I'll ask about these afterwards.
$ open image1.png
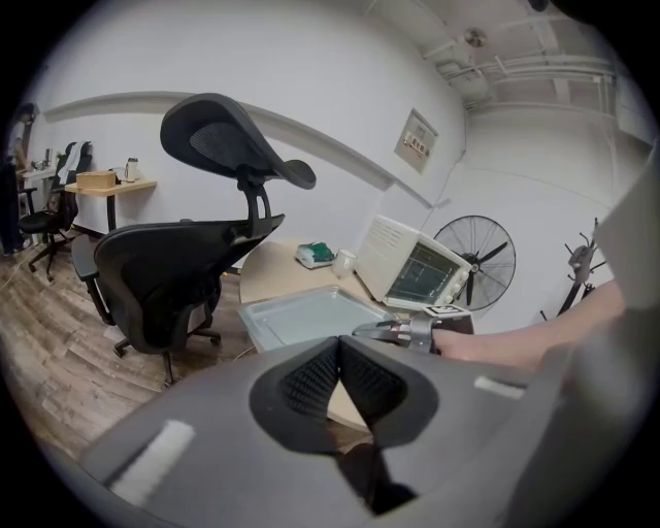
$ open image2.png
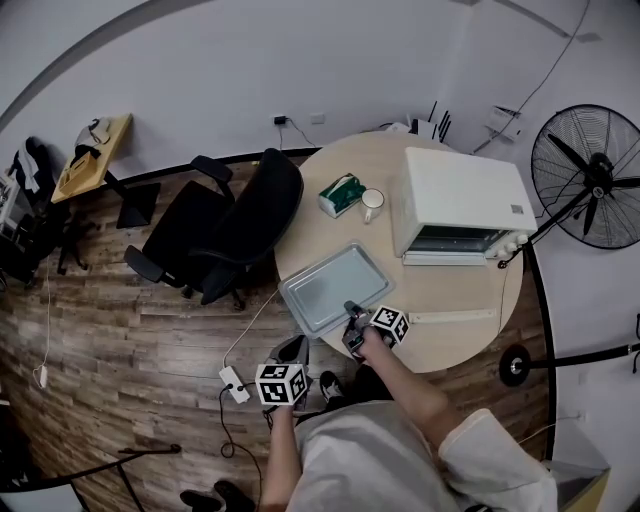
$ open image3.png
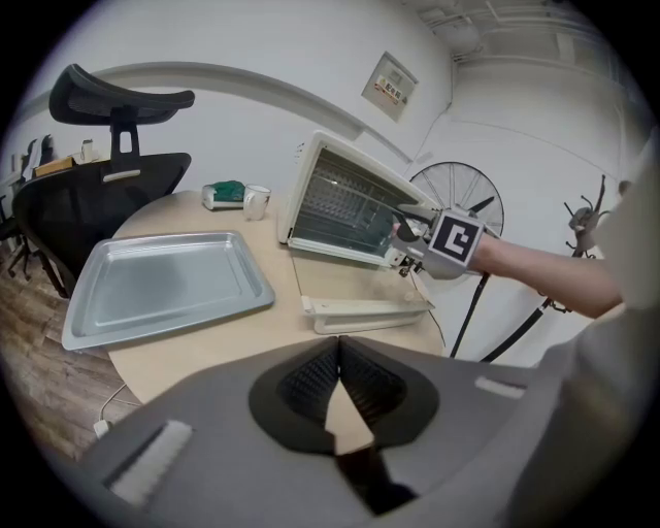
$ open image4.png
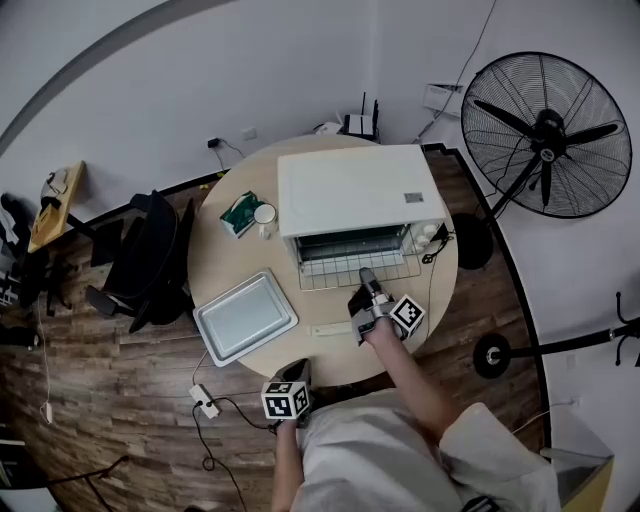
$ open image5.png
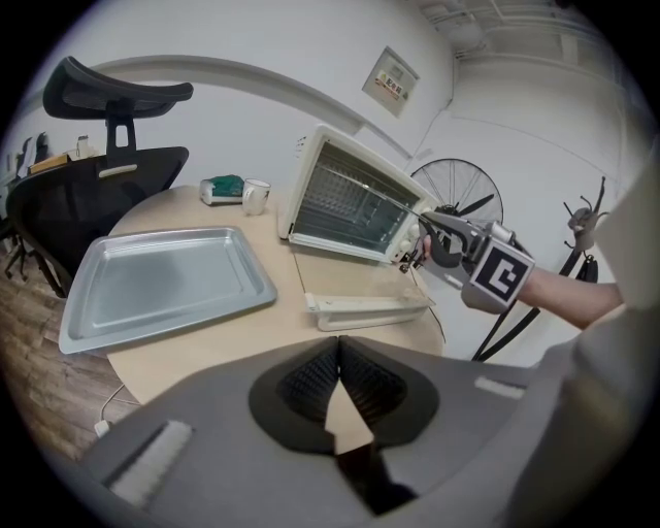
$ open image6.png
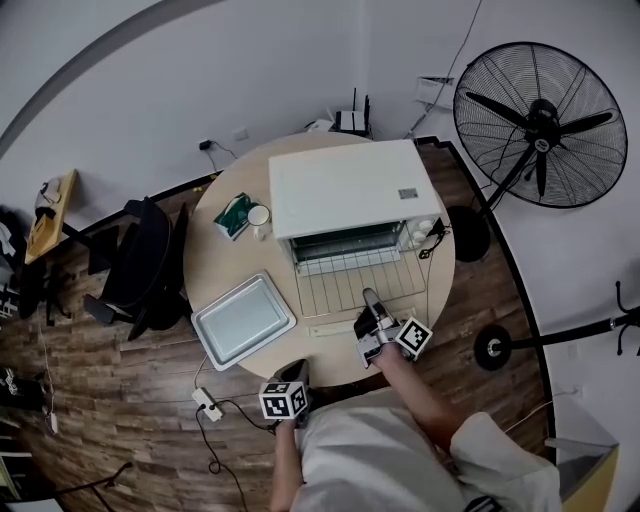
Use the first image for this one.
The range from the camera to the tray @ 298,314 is 12.8 inches.
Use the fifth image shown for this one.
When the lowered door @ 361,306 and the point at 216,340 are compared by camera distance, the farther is the lowered door @ 361,306.
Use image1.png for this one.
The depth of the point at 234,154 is 7.7 inches.
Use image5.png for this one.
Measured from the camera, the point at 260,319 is 7.7 inches away.
